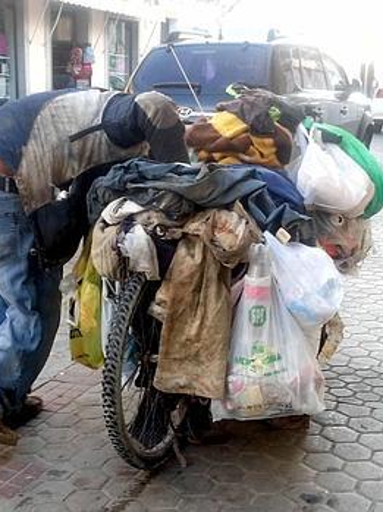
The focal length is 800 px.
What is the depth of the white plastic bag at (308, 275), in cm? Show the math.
Opposite edges: (275, 236), (304, 326)
Real size ≈ 35.1 cm
Apparent size = √((304 − 275)² + (326 − 236)²) = 95 px
Depth = focal length × real size ÷ apparent size = 800 × 35.1 ÷ 95 = 295.6 cm
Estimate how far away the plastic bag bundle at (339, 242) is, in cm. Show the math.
Opposite edges: (344, 215), (344, 274)
Real size ≈ 25.5 cm
Apparent size = 274 − 215 = 59 px
Depth = focal length × real size ÷ apparent size = 800 × 25.5 ÷ 59 = 345.8 cm
